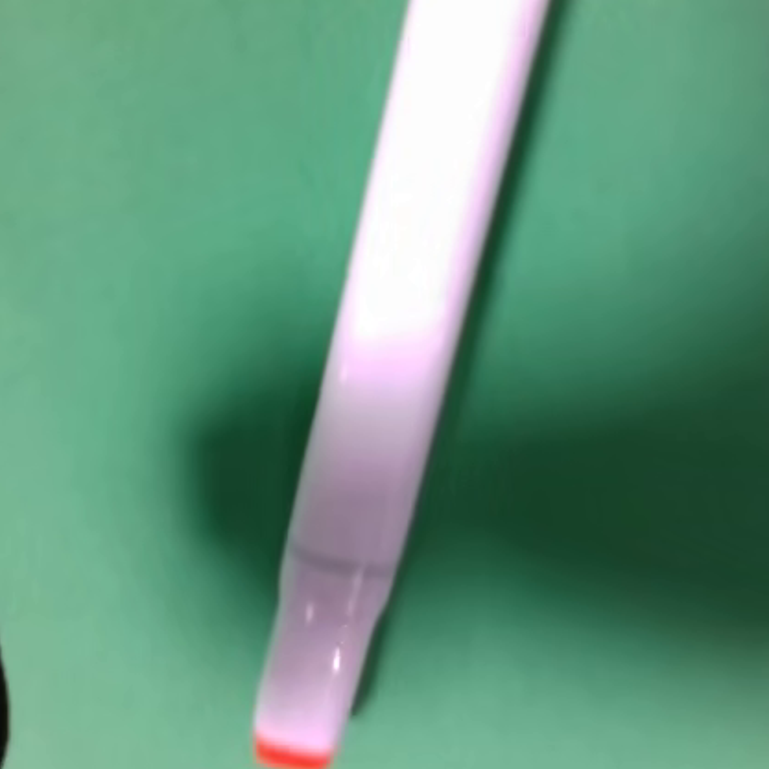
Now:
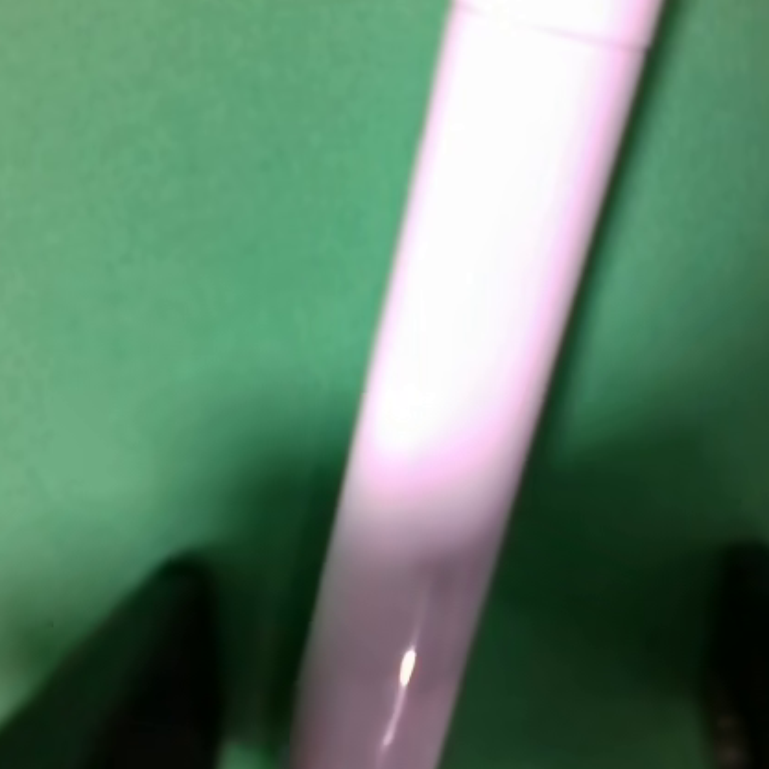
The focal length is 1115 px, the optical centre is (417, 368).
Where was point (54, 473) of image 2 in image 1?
[138, 301]
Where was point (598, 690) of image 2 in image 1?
[550, 493]
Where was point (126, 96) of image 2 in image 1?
[208, 6]
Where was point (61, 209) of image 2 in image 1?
[155, 91]
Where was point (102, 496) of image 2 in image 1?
[173, 322]
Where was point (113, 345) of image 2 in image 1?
[188, 199]
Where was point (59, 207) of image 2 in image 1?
[154, 89]
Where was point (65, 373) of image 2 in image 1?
[151, 220]
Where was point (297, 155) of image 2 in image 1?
[332, 54]
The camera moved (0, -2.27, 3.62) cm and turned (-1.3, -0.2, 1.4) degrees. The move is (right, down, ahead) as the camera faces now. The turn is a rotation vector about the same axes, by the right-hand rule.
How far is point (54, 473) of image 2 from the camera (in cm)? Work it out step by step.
In image 1: (138, 301)
Lens distortion: small
Without the rotation = (138, 301) rotated by (1.3, 0.2, -1.4) degrees = (140, 282)
Parallax in y = 282 - 473 = -191 px
Pixels from centre = 282 - 368 = -86 px
Depth = (focal length × move down - pixels from centre × move ahead) / parallax = (1115 × (-2.27) - (-86) × 3.62) / (-191) = (-2531.05 - (-311.32)) / (-191) = -2219.73 / (-191) = 11.6 cm
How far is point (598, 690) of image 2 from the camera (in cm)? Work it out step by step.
In image 1: (550, 493)
Lens distortion: small
Without the rotation = (550, 493) rotated by (1.3, 0.2, -1.4) degrees = (556, 464)
Parallax in y = 464 - 690 = -226 px
Pixels from centre = 464 - 368 = 96 px
Depth = (focal length × move down - pixels from centre × move ahead) / parallax = (1115 × (-2.27) - 96 × 3.62) / (-226) = (-2531.05 - 347.52) / (-226) = -2878.57 / (-226) = 12.7 cm
